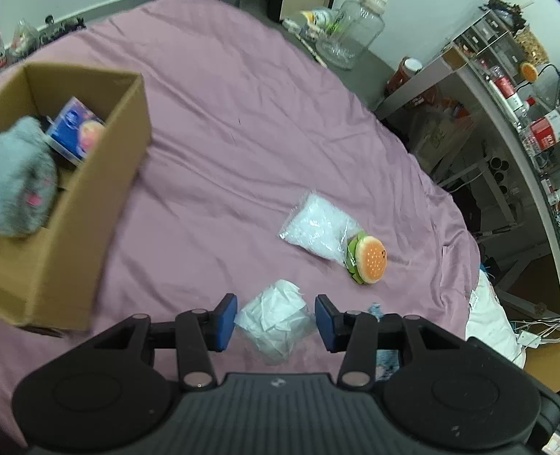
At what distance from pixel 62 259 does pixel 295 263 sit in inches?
8.15

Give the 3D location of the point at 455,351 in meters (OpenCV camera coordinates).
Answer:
(0.053, 0.037, 0.062)

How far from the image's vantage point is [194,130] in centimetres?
28.2

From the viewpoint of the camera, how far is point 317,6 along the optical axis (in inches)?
25.20

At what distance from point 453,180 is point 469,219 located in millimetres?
199

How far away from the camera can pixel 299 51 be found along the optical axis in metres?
0.44

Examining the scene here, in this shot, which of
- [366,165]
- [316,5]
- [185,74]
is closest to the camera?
[185,74]

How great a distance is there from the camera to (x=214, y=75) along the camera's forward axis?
328 millimetres

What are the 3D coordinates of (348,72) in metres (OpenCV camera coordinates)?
(0.169, -0.386, 0.577)

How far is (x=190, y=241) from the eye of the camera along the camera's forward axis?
0.760 ft

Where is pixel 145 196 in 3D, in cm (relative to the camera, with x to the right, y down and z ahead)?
(-12.5, -3.0, 22.8)

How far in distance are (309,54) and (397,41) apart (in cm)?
44.8

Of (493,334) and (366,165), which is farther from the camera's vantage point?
(493,334)

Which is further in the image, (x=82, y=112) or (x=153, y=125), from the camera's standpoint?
(x=153, y=125)

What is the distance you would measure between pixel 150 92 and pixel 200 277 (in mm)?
234

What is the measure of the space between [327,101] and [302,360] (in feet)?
1.27

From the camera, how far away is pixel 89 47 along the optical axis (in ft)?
0.84

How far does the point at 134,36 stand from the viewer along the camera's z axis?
29.8 centimetres

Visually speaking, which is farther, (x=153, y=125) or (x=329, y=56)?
(x=329, y=56)

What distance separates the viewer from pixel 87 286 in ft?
0.50

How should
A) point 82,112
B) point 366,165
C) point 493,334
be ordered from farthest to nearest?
point 493,334
point 366,165
point 82,112

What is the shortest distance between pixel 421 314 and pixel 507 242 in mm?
935

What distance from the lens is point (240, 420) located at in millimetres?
45
